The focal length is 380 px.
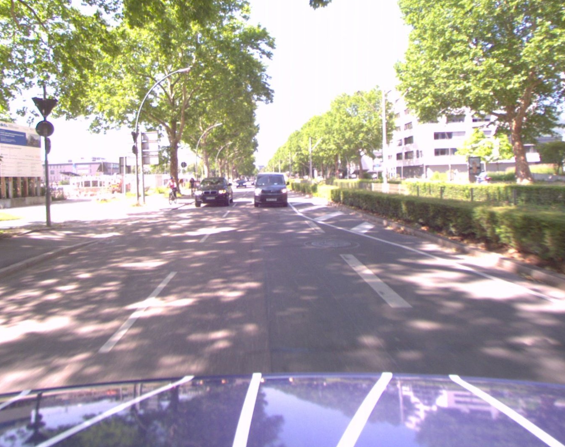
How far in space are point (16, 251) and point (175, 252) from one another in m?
3.73

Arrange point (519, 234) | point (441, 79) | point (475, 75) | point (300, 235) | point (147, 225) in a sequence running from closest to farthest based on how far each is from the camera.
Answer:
point (519, 234) < point (300, 235) < point (147, 225) < point (475, 75) < point (441, 79)

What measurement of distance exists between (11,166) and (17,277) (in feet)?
90.6

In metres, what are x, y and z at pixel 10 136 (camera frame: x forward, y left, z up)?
(28.23, 21.43, 6.76)

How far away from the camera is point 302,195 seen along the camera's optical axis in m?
30.8

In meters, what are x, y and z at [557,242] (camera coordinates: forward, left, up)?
(5.91, -3.95, -0.24)

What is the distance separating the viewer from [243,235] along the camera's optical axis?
11.1 m

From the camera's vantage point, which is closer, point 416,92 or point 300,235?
point 300,235

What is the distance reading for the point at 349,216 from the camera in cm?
1556

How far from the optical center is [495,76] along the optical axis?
95.6 ft

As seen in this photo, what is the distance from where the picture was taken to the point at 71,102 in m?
17.7

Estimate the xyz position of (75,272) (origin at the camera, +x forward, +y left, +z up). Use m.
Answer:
(7.41, 4.07, -0.94)

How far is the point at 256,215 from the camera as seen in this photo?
16613 millimetres

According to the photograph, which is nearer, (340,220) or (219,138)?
(340,220)

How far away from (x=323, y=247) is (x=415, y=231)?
10.4 feet

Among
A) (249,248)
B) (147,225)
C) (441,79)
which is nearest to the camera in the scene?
(249,248)

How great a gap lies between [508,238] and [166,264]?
20.9ft

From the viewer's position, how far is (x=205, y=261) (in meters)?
7.88

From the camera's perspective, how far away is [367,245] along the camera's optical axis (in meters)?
9.30

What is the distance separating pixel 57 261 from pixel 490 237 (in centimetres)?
893

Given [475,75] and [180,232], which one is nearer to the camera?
[180,232]

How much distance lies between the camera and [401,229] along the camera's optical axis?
36.4 feet

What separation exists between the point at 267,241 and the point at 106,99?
21.0 metres
